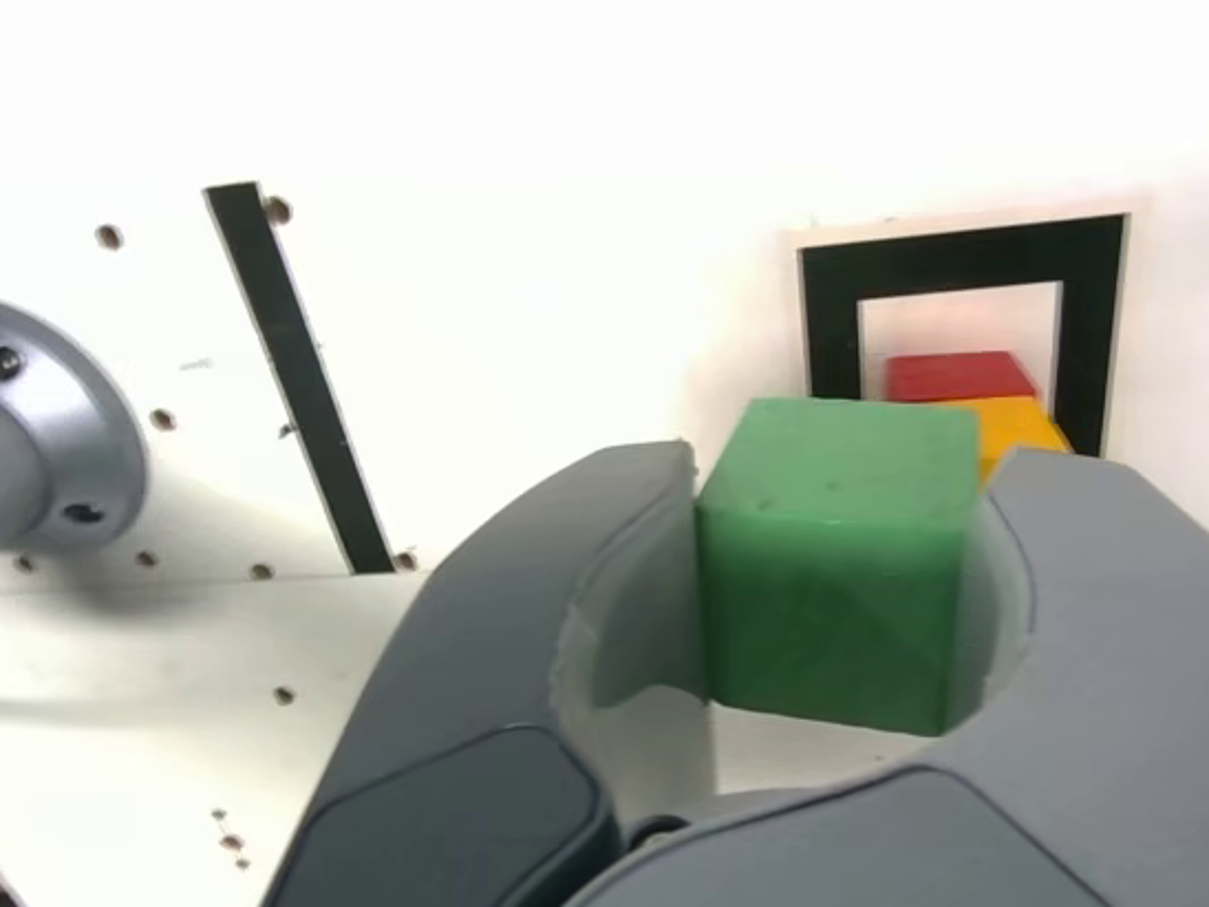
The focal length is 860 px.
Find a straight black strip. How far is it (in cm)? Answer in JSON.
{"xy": [237, 204], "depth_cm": 28.1}
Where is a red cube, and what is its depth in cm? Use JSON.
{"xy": [936, 376], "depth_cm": 26.5}
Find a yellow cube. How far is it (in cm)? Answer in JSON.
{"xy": [1011, 420], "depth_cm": 23.0}
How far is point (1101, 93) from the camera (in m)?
0.240
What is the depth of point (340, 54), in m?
0.256
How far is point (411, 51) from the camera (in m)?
0.254
